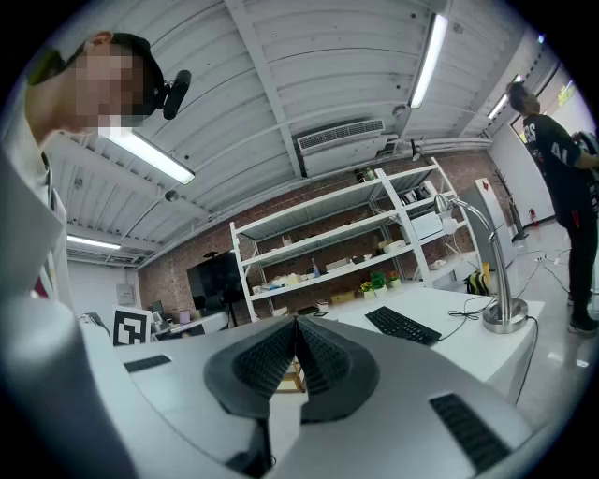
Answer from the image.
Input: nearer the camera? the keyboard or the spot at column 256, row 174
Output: keyboard
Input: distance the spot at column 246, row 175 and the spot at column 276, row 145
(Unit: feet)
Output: 2.4
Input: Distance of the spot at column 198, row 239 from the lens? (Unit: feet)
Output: 8.7
